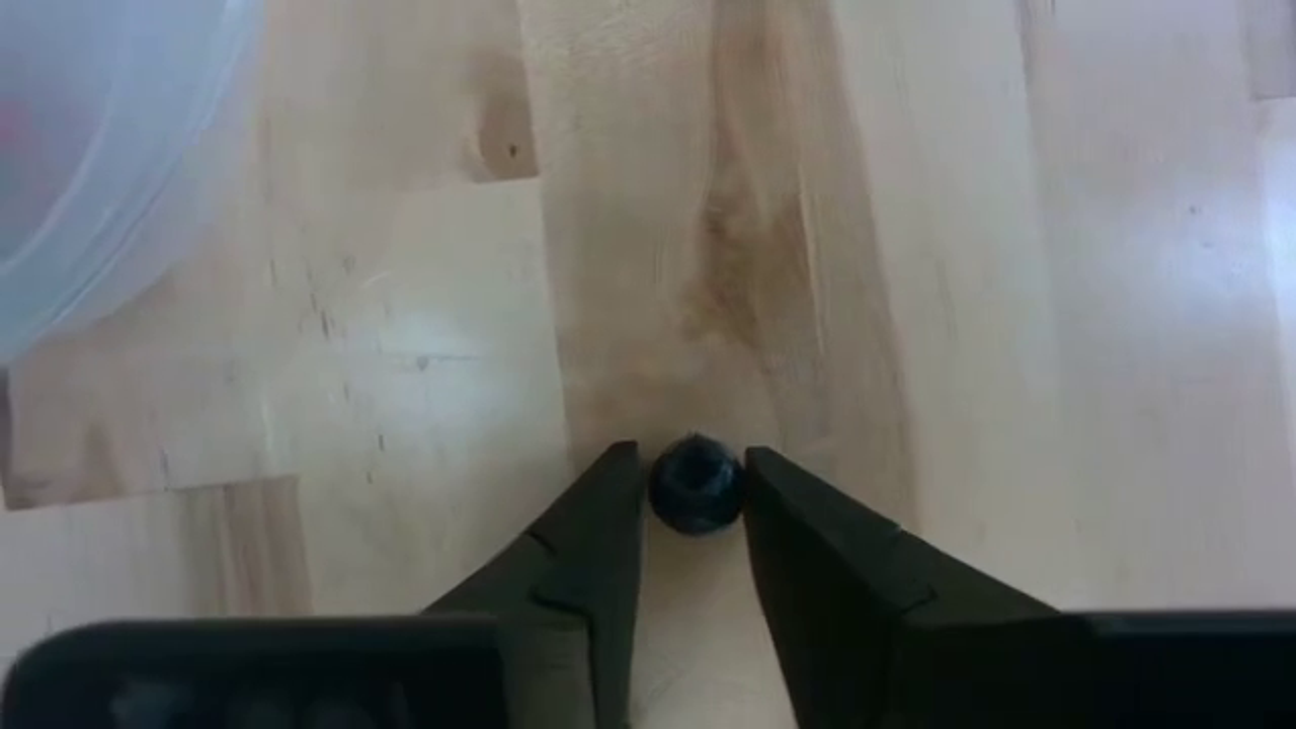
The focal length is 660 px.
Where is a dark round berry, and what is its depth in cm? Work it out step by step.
Position in the image: (695, 487)
Endpoints: (695, 434), (695, 535)
Size in pixels = 535 - 434 = 101 px
True size ~ 1.6 cm
Depth = focal length * true size / size in pixels = 660 * 1.6 / 101 = 10.5 cm
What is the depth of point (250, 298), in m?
0.105
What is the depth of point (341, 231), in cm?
10.6
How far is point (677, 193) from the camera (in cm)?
11.1
